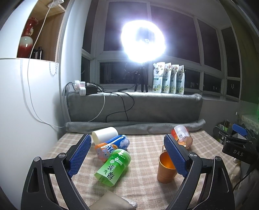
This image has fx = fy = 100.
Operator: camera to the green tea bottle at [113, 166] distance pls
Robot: Roughly 22.8 cm from the viewpoint.
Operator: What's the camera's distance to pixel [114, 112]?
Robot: It's roughly 51.8 cm from the lens.
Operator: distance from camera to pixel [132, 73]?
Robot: 125.0 cm or so.
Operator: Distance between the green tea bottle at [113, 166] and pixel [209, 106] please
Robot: Looks like 70.0 cm.
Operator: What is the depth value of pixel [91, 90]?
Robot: 49.9 cm.
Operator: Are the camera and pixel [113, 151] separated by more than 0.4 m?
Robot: No
